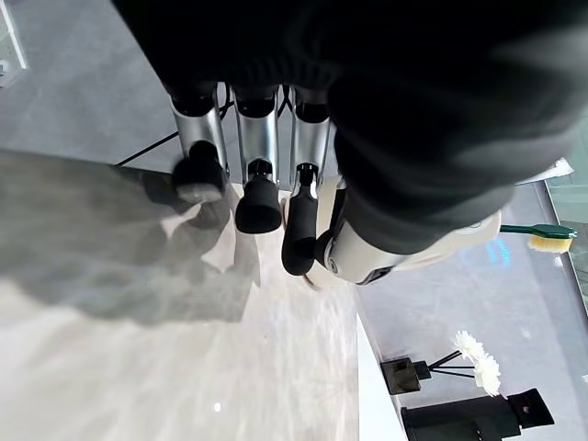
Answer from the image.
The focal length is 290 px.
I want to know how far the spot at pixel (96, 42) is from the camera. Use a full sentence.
The depth of the spot at pixel (96, 42) is 50.3 centimetres.
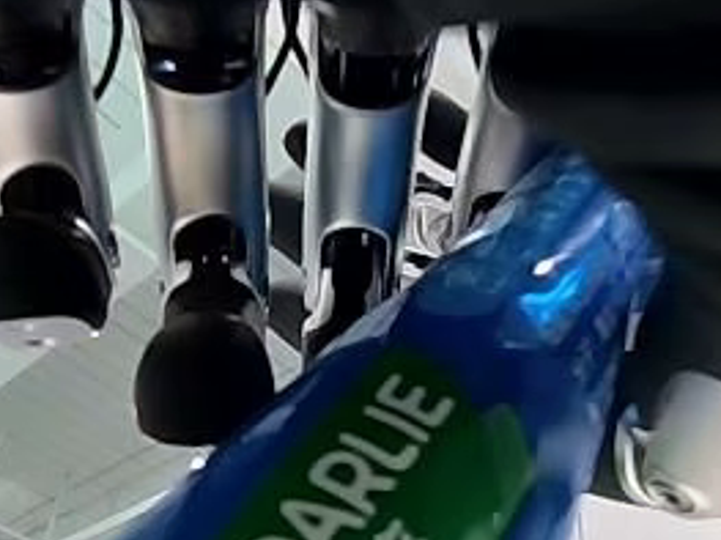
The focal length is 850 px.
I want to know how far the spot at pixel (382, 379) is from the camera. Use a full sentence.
The depth of the spot at pixel (382, 379) is 7.8 centimetres.
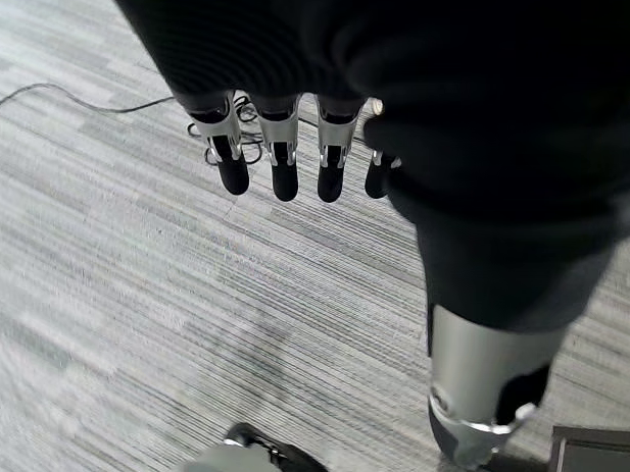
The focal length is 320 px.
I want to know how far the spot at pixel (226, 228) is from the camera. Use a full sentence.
The depth of the spot at pixel (226, 228) is 68.9 centimetres.
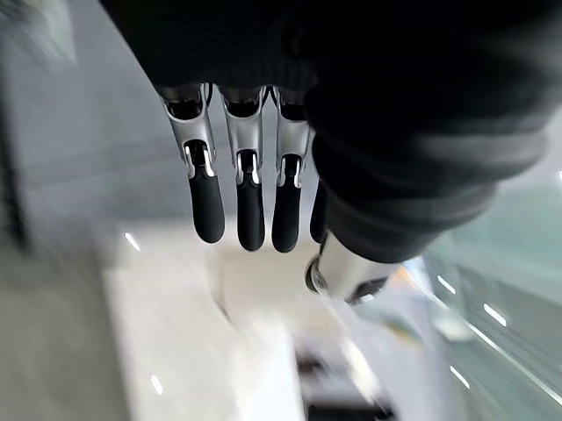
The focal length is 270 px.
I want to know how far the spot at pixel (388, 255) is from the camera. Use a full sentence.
The depth of the spot at pixel (388, 255) is 9.0 centimetres.
